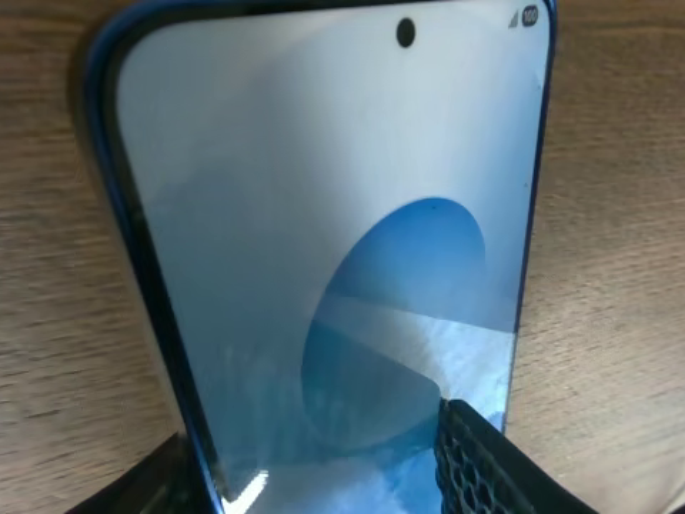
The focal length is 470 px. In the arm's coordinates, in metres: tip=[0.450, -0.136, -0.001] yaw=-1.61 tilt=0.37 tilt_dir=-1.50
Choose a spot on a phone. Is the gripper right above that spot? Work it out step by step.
Phone: pixel (311, 133)
Spot straight below the gripper: (341, 416)
Offset right in the picture: about -0.005 m
Offset up in the picture: about 0.058 m
Picture right, in the arm's axes = (cos(yaw), sin(yaw)) = (cos(-1.61), sin(-1.61)) = (-0.039, -0.999)
Picture up, in the arm's axes = (-sin(yaw), cos(yaw)) = (0.999, -0.039)
Move = offset right * picture right + offset up * picture up = -0.005 * (-0.039, -0.999) + 0.058 * (0.999, -0.039) = (0.058, 0.003) m
Target = tip + move = (0.450, -0.136) + (0.058, 0.003) = (0.508, -0.133) m
Distance to move = sqrt(0.058^2 + 0.003^2) = 0.058 m
Lined up (within 0.02 m)? 0.058 >= 0.02, so no
